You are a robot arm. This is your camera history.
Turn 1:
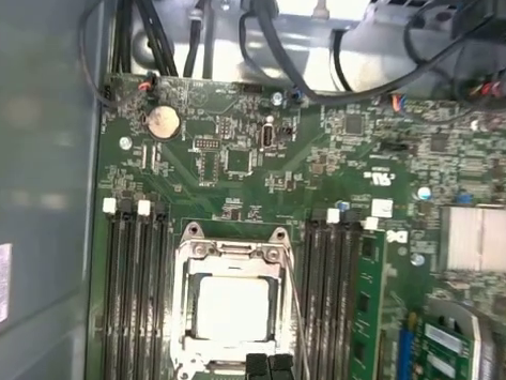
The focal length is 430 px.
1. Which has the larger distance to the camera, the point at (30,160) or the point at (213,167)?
That would be the point at (213,167).
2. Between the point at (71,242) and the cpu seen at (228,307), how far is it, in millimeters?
They're about 101 mm apart.
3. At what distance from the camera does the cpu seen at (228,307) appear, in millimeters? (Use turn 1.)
That's 261 mm.
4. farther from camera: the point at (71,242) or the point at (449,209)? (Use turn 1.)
The point at (449,209), I'd say.
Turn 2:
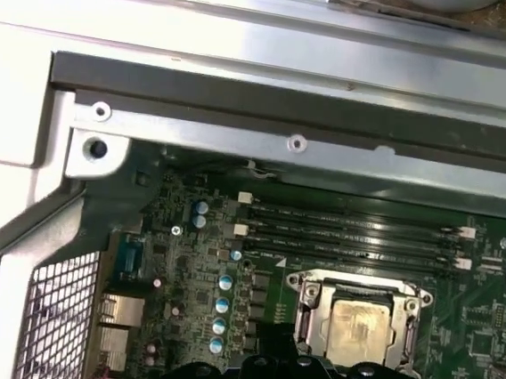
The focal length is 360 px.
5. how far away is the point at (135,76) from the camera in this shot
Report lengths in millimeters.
I'd estimate 88 mm.
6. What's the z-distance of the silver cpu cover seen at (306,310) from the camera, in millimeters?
It's about 232 mm away.
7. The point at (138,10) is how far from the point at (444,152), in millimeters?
About 252 mm, straight-line.
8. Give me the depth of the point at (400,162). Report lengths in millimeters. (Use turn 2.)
That's 92 mm.
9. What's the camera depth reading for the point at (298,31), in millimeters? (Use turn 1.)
The depth is 295 mm.
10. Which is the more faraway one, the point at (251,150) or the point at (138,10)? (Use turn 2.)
The point at (138,10) is further away.
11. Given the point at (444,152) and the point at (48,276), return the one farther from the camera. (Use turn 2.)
The point at (48,276) is the farther one.
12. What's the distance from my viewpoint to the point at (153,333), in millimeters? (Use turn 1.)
Depth: 261 mm.
